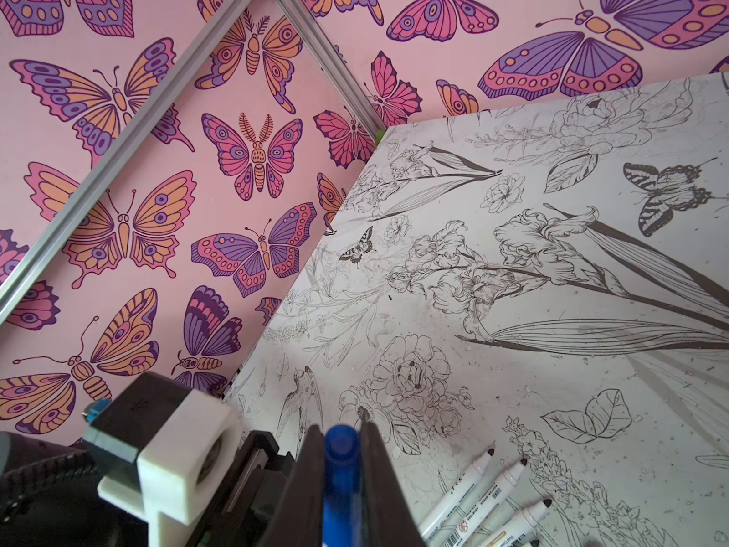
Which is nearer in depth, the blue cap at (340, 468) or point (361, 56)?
the blue cap at (340, 468)
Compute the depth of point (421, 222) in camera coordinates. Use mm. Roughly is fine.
around 530 millimetres
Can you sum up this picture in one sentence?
A dark gripper holds a blue rounded object over a white surface printed with line-drawn flowers, with white pens lying nearby and a pink butterfly-patterned backdrop behind.
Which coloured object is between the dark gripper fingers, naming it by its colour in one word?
Blue
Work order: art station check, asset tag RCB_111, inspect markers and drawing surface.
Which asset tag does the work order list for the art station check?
The asset tag listed is RCB_111.
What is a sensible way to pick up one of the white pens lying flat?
Grip it across the barrel.
